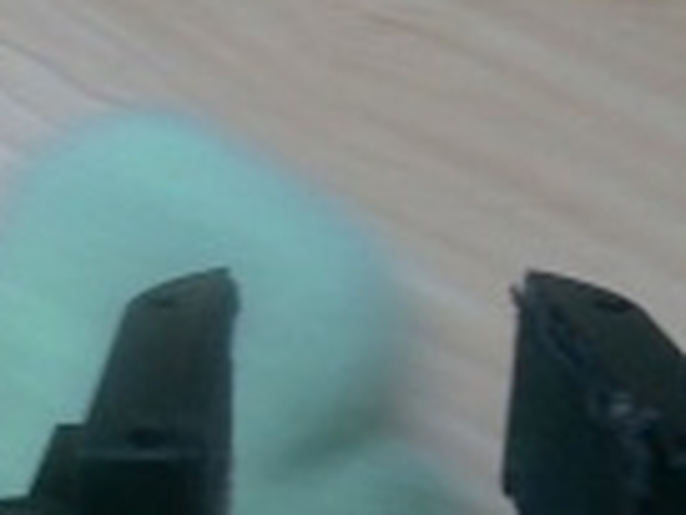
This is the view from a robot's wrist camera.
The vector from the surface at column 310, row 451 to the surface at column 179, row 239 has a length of 0.039 meters.
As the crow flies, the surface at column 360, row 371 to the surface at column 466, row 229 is 0.054 meters.
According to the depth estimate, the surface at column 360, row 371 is 0.154 meters from the camera.
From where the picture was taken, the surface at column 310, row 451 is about 0.148 meters away.
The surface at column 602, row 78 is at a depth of 0.226 meters.
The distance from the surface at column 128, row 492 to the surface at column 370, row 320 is 0.092 meters.
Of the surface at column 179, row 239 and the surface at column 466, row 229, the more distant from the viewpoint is the surface at column 466, row 229.
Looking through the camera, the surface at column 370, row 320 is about 0.160 meters away.
